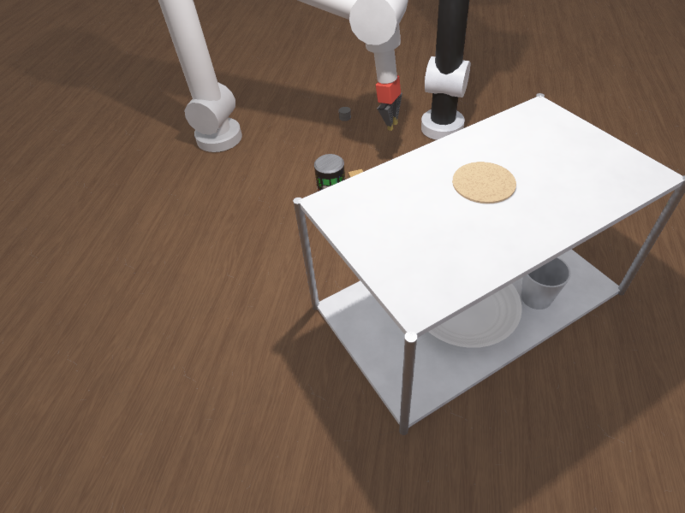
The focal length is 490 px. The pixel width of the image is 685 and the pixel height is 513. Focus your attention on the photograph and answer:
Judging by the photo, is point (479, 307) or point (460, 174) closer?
point (460, 174)

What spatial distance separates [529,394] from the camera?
32.35 inches

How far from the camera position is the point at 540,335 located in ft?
2.893

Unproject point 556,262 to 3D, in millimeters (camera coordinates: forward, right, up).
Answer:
(899, 388, -12)

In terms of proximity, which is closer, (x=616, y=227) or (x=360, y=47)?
(x=616, y=227)

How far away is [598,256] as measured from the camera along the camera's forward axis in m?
1.008

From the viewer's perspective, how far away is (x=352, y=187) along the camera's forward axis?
772mm

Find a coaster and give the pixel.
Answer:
(484, 182)

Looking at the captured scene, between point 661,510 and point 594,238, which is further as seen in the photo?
point 594,238

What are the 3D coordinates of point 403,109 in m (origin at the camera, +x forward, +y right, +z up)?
(1.411, 0.175, 0.419)

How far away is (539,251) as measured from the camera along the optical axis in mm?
661

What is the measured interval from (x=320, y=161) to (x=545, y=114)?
1.496 feet

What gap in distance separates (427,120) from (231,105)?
1.702 ft

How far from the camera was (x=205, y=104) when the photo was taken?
4.035ft

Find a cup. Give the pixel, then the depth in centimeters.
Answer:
(546, 276), 92.7 centimeters

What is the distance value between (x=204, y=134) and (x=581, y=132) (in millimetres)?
926

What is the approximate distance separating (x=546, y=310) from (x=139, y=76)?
1456 millimetres

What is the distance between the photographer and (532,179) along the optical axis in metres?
0.760

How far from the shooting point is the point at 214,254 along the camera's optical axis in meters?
1.079
